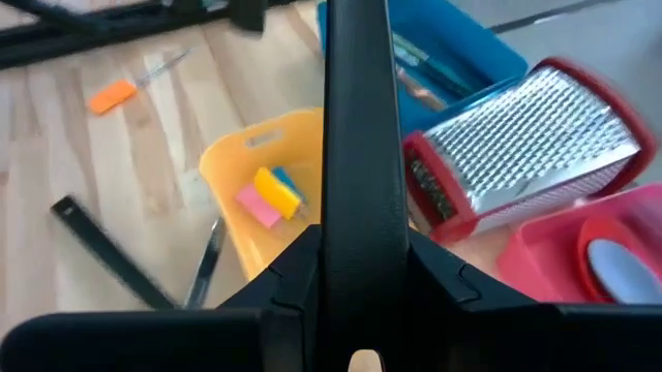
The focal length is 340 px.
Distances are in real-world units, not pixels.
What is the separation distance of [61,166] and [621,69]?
2.482 metres

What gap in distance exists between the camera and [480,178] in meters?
0.305

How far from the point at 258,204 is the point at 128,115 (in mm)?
233

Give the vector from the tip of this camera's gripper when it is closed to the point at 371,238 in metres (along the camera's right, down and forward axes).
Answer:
(0.000, -0.005, -0.024)

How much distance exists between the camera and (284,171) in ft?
1.281

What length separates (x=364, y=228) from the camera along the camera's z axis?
3.37 inches

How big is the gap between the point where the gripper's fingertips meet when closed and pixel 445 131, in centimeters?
25.7

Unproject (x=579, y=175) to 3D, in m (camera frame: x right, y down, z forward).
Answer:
(0.227, -0.008, 0.302)

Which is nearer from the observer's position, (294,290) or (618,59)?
(294,290)

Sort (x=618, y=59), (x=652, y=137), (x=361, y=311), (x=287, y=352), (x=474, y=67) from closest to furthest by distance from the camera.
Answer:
(x=287, y=352) → (x=361, y=311) → (x=652, y=137) → (x=474, y=67) → (x=618, y=59)

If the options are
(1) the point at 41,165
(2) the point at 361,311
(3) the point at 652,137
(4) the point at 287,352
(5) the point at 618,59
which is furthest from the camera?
(5) the point at 618,59

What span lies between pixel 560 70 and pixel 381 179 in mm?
363

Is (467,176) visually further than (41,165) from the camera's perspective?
No

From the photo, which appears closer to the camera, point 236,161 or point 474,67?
point 236,161

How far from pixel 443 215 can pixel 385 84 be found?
0.885 ft

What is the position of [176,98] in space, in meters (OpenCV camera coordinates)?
(-0.212, -0.118, 0.464)

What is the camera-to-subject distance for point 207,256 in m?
0.346

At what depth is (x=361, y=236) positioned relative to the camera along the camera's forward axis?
0.085 meters

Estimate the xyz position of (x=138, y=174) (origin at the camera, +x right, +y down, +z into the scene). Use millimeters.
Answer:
(-228, -11, 397)

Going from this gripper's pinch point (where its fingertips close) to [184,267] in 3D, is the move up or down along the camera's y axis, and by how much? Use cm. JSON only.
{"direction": "down", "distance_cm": 6.6}

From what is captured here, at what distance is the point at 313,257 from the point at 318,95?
1.379 feet

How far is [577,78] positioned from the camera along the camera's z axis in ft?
1.097

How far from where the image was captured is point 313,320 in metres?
0.075

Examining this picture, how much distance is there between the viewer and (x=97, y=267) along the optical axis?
337mm

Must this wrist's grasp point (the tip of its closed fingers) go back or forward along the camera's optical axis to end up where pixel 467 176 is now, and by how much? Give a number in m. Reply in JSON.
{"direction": "forward", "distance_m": 0.198}

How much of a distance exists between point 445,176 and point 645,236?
254 mm

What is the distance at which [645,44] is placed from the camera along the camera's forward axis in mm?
1952
